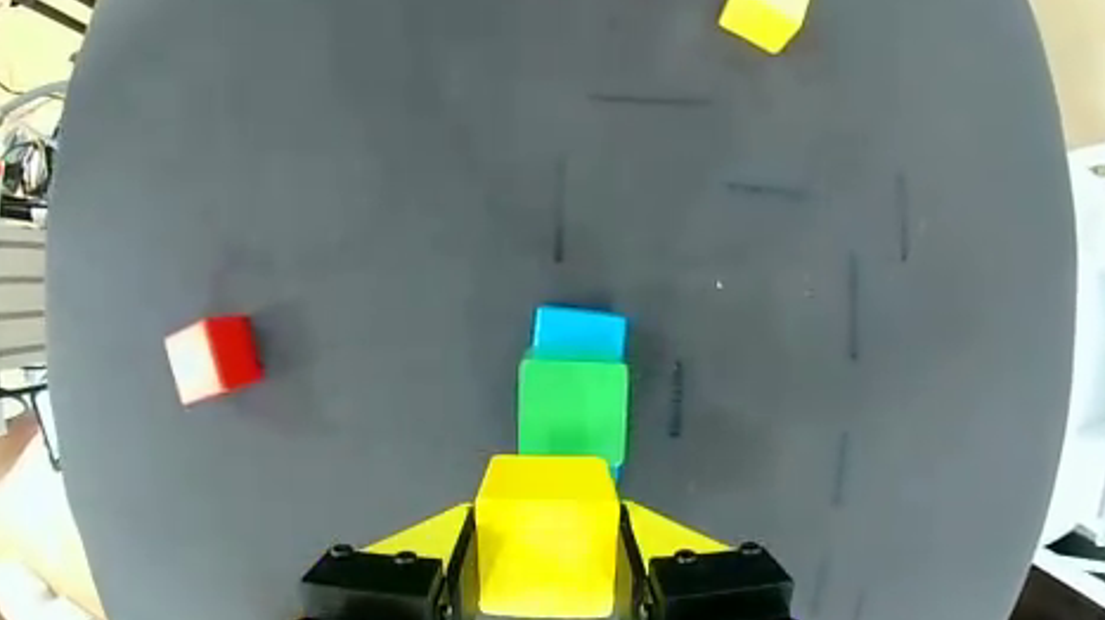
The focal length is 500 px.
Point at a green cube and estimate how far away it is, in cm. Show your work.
Pixel: (576, 410)
Edge pixels: (519, 412), (625, 417)
Apparent span = √((625 − 519)² + (417 − 412)²) = 106 px
True span ≈ 2.9 cm
Depth = focal length × true span ÷ apparent span = 500 × 2.9 ÷ 106 = 13.7 cm
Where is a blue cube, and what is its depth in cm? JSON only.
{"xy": [580, 334], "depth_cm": 16.3}
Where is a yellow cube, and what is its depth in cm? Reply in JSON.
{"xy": [545, 519], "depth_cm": 9.4}
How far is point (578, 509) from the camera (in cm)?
9.4
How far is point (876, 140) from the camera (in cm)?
18.8
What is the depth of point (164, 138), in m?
0.183
